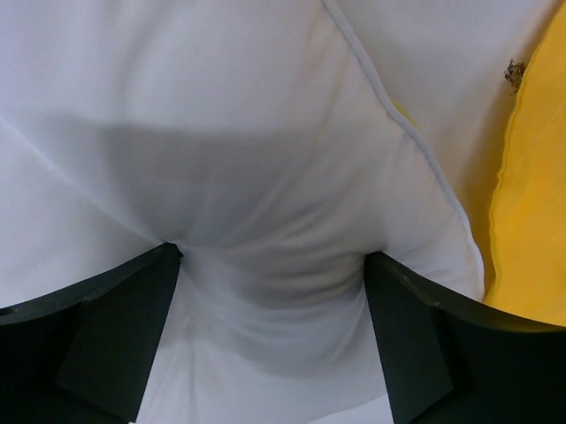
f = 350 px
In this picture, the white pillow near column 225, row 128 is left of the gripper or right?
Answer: left
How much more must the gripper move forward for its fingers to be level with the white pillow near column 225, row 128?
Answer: 1.6 cm
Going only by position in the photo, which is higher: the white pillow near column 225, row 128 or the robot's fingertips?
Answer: the white pillow near column 225, row 128
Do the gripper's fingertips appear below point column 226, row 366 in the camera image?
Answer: no
